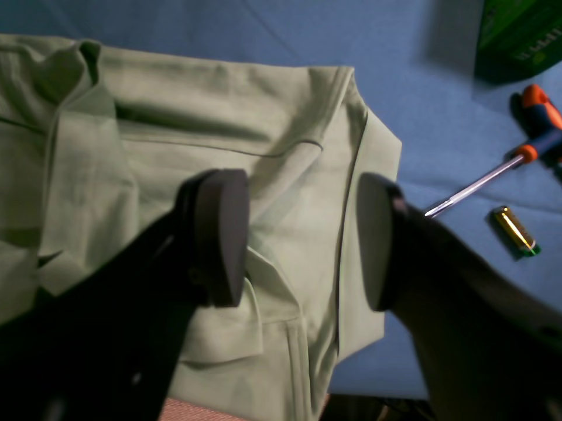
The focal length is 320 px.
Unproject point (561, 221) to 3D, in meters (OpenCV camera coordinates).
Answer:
(0.253, 0.010, 0.272)

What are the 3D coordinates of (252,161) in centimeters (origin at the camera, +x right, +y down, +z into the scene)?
(-1.9, -3.4, 22.8)

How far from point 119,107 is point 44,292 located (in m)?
0.12

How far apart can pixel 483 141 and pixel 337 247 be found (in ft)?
0.57

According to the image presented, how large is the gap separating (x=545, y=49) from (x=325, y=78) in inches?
8.03

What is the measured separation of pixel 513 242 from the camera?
0.26m

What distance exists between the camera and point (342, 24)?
0.27 metres

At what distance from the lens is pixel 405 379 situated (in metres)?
0.23

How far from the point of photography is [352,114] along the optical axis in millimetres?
249

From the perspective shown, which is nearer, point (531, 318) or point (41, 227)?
point (531, 318)

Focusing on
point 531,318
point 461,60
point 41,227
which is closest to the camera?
point 531,318

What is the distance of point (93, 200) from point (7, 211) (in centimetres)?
5.1

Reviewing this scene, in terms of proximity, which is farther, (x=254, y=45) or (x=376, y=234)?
(x=254, y=45)

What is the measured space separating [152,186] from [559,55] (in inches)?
14.03

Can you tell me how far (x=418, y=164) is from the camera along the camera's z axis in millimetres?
265

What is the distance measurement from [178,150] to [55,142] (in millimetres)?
67

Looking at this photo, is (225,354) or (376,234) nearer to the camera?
(376,234)

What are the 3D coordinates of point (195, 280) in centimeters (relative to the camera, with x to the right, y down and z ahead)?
(-2.3, 1.9, 8.7)

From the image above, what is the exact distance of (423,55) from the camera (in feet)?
0.93

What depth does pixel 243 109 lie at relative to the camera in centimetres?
23.6

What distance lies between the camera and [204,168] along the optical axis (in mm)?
220

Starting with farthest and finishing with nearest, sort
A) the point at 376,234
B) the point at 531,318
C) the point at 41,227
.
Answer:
the point at 41,227
the point at 376,234
the point at 531,318

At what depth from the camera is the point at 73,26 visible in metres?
0.24
